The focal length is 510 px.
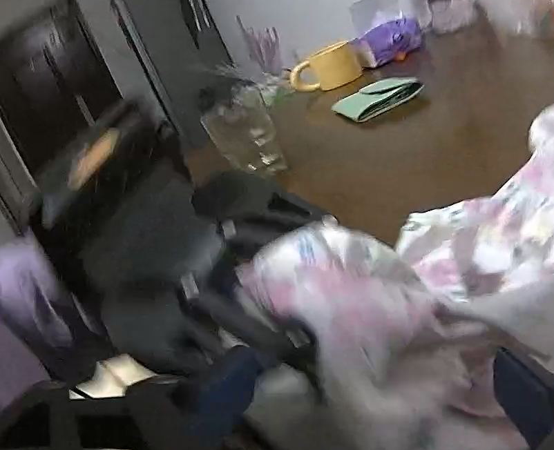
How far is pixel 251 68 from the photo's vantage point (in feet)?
9.916

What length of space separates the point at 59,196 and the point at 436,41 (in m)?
0.984

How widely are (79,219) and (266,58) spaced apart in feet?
8.555

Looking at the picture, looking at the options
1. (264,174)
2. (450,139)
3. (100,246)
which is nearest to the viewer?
(100,246)

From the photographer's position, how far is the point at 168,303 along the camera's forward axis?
0.264 meters

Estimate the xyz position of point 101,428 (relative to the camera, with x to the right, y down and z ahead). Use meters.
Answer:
(-0.032, 0.035, 0.082)

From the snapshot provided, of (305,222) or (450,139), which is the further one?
(450,139)

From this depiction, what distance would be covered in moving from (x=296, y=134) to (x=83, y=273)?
0.602m

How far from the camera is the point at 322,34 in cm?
195.6

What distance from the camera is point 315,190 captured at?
1.820 feet

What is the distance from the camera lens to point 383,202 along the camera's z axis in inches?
17.55

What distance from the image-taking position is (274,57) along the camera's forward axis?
2576 mm

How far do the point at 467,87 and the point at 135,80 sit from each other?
3.614m

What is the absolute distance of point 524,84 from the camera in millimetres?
551

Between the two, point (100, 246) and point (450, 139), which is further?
point (450, 139)

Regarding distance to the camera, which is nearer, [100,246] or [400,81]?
[100,246]

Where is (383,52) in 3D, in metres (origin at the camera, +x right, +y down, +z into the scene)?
(0.208, -0.357, 1.005)

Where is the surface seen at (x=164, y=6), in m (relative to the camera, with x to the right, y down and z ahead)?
(-0.809, -1.449, 3.213)

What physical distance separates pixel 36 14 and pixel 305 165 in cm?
394.6

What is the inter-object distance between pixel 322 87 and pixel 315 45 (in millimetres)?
1153

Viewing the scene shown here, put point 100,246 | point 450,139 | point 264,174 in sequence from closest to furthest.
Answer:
1. point 100,246
2. point 450,139
3. point 264,174

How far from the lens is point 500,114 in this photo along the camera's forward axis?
499mm

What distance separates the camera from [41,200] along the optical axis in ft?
0.805
